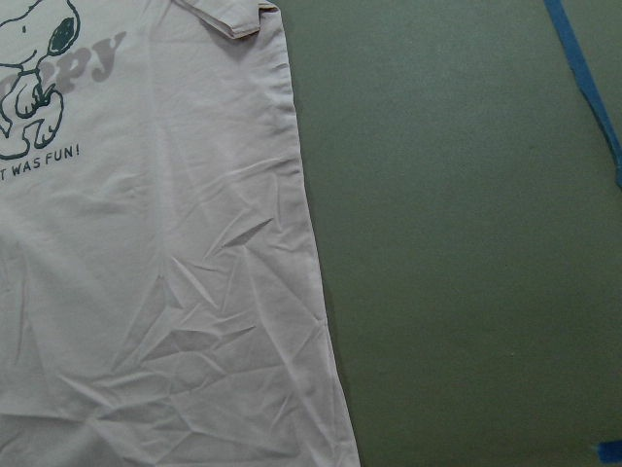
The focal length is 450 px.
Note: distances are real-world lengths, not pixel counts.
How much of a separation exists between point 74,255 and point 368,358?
0.240m

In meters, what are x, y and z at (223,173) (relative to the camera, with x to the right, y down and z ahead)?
(-0.067, -0.044, 0.335)

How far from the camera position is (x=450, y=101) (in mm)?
305

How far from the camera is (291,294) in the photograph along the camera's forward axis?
297mm

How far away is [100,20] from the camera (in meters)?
0.412

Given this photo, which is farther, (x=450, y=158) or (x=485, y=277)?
(x=450, y=158)

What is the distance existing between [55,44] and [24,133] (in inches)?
3.62

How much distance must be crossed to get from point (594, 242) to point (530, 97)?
10.1cm

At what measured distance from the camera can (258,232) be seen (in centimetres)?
31.6

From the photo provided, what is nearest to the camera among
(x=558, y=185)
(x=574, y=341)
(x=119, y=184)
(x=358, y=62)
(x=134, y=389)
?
(x=574, y=341)

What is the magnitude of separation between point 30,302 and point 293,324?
21.4 cm

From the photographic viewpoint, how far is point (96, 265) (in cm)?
34.2

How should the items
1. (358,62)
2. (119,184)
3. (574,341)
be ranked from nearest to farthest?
(574,341) < (358,62) < (119,184)

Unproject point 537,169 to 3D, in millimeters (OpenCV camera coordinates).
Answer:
(140, -39, 279)

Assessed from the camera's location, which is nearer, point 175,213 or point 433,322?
point 433,322

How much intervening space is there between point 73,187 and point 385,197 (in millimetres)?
254

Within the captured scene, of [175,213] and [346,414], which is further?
[175,213]

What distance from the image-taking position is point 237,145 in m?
0.338

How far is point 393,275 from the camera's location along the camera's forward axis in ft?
0.933

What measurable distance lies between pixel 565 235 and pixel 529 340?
0.065m

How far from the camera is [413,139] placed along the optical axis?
1.000 ft

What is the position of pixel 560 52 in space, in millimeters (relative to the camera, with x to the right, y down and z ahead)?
(163, -118, 295)

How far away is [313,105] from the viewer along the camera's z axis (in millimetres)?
332
